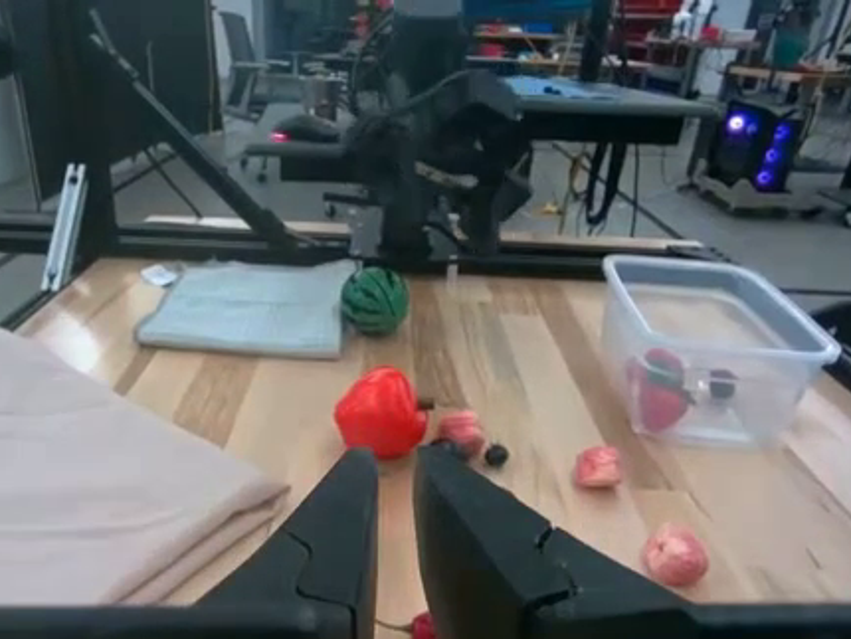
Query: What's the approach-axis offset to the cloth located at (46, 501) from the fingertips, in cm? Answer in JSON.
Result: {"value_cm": 22.0}
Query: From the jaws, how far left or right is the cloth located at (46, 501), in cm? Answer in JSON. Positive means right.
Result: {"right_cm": -17.7}
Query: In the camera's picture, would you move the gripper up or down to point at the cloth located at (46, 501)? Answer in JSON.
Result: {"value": "down"}
